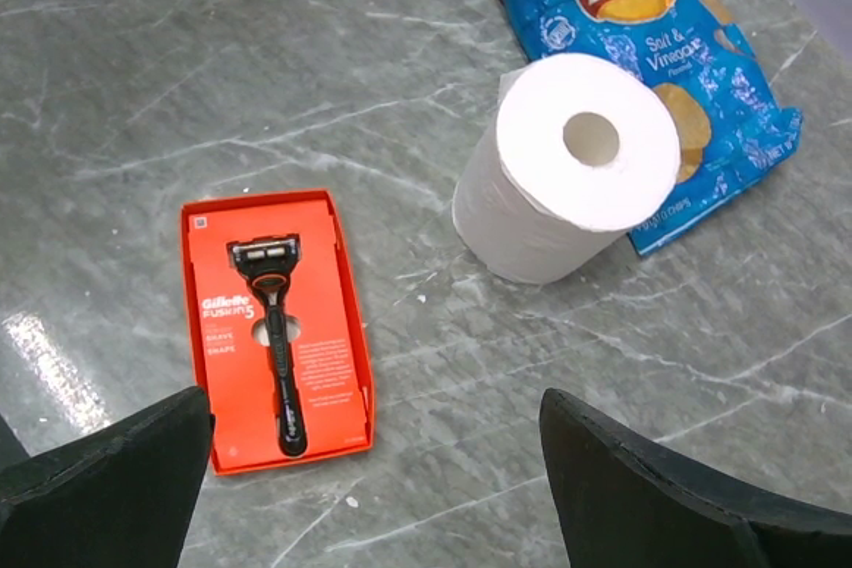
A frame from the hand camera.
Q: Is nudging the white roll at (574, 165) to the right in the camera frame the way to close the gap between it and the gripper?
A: No.
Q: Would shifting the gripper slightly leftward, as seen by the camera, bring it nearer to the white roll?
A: No.
